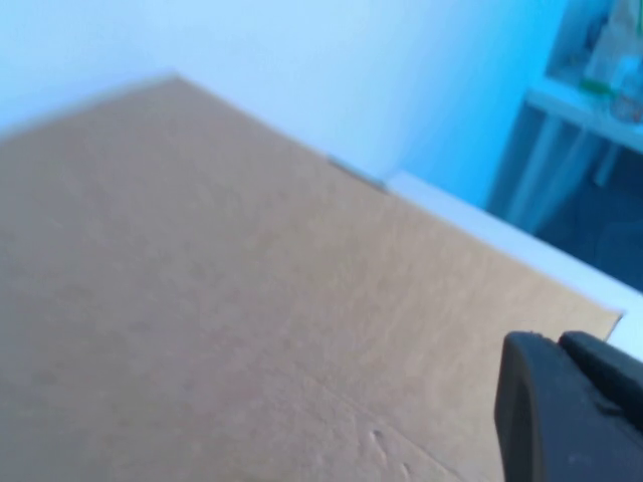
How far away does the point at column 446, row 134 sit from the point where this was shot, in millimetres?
938 millimetres
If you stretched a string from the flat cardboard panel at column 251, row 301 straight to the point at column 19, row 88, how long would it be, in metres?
0.218 metres
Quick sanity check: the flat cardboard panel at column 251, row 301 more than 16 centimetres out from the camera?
yes
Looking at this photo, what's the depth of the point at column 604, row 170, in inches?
72.7 inches
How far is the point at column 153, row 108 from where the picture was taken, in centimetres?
41.2 centimetres
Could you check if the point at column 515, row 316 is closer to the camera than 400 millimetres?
yes
